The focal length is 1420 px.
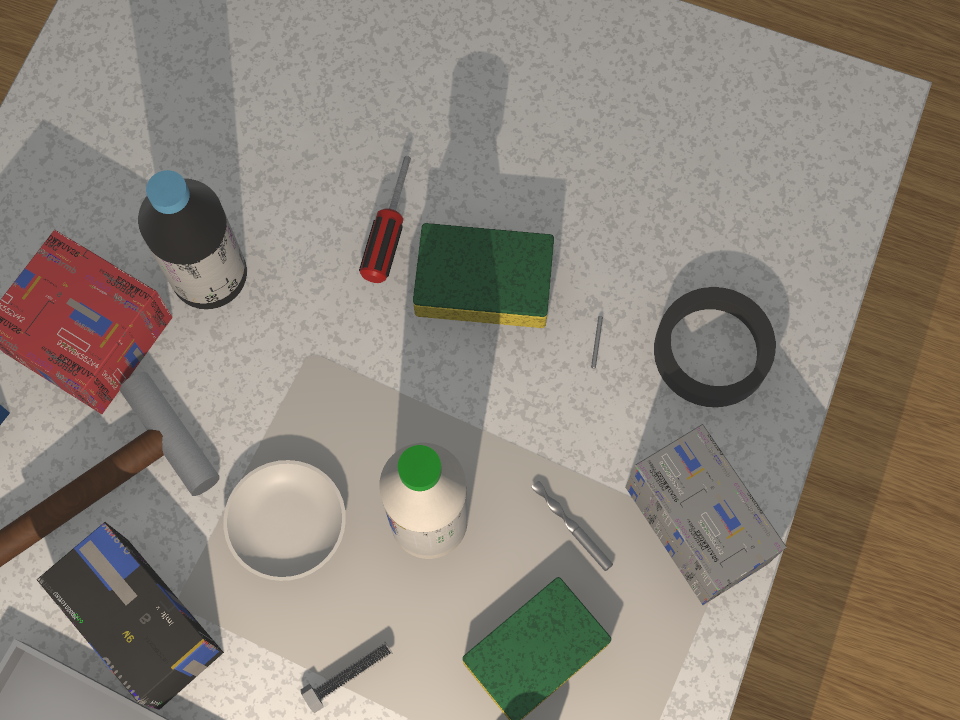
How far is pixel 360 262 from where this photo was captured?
1.232m

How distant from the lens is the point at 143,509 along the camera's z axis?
1.166 meters

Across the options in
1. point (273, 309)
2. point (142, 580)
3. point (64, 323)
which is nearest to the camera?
point (142, 580)

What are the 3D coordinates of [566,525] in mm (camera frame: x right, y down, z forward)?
(70, 134, 1154)

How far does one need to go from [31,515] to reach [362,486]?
0.870 ft

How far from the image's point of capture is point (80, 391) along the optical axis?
1128 mm

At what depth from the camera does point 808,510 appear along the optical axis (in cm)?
188.9

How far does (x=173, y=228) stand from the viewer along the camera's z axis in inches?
42.76

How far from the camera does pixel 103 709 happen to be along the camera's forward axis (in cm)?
111.4

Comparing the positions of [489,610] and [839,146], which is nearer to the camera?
[489,610]

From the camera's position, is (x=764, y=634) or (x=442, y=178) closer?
(x=442, y=178)

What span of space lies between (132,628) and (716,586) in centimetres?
43.8

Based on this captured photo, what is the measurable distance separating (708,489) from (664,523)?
0.046 metres

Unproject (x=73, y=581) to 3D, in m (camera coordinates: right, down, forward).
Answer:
(-0.306, 0.167, 1.072)

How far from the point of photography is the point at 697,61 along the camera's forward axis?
4.238ft

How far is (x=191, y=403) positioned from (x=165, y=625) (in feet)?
0.684

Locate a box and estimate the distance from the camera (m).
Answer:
(79, 321), 1.146 m

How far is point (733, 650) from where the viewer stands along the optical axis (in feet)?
3.707
